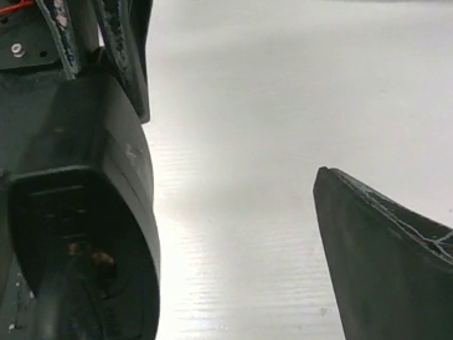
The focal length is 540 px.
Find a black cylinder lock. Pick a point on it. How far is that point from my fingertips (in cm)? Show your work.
Where the fingertips would meet: pixel (167, 179), depth ≈ 15.0 cm
Black cylinder lock: pixel (82, 225), depth ≈ 11.4 cm
Ahead = object depth - fingertip depth = 11.4 - 15.0 = -3.6 cm
Right of the fingertips ≈ -1.8 cm
Down from the fingertips ≈ 0.6 cm
Distance = √(ahead² + right² + down²) = √((-3.6)² + (-1.8)² + 0.6²) = 4.1 cm
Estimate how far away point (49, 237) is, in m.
0.115
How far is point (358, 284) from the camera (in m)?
0.111
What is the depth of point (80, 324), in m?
0.107
